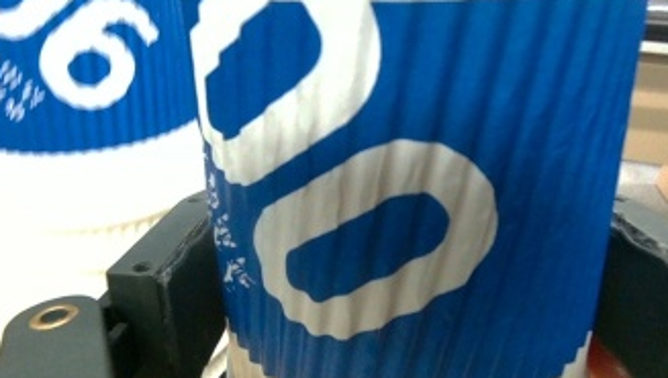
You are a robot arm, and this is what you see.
<question>What's the depth to the surface at <144, 278>? Give it in m.</question>
<answer>approx. 0.067 m</answer>
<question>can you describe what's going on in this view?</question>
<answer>a ribbed blue and white object with big white rounded lettering sits upright between two dark gripper jaws. another one with similar colours is off to the left, partly washed out by bright light. the background on the right is blurry, with some tan and grey shapes.</answer>
<question>Which is further off, the surface at <74, 39> or the blue-and-white ribbed paper cup at <413, 197>?</question>
<answer>the surface at <74, 39></answer>
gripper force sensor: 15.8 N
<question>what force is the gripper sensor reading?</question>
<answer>the gripper force sensor reads 15.8 N.</answer>
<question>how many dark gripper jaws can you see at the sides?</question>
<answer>two</answer>
<question>Would the surface at <278, 344> be farther from the viewpoint than the surface at <144, 50>?</question>
<answer>no</answer>
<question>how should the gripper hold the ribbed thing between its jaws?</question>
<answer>gently, so it doesn't get crushed</answer>
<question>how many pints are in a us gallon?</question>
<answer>eight pints</answer>
